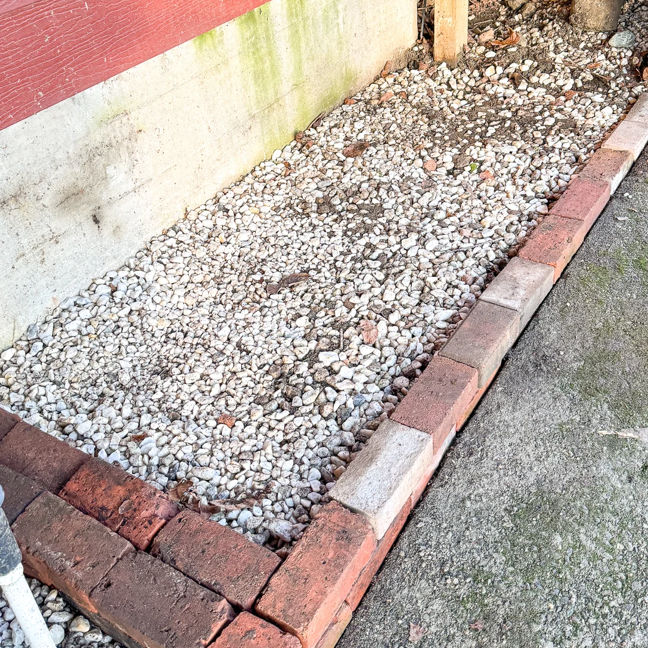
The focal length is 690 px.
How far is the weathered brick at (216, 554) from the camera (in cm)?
192.5
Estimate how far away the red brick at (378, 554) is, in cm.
205.9
